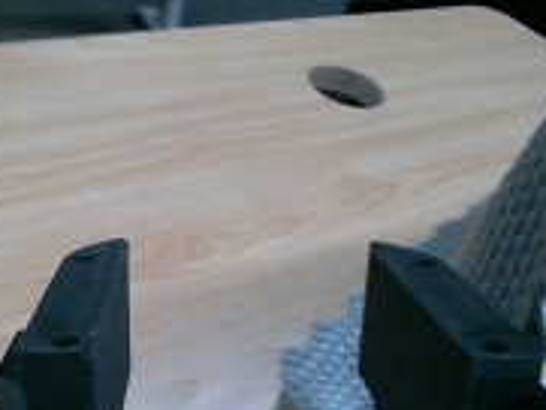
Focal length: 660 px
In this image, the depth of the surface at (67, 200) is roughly 27.4 centimeters.
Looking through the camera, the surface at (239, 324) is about 25.0 centimeters away.
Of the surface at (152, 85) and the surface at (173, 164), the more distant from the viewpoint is the surface at (152, 85).
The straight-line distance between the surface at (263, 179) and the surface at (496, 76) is 25.2 centimeters.
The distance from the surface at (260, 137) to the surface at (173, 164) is 6.0 centimeters.
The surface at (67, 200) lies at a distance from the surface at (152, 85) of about 11.2 centimeters.
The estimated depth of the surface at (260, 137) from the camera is 35.6 centimeters.
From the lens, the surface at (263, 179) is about 32.7 centimeters away.
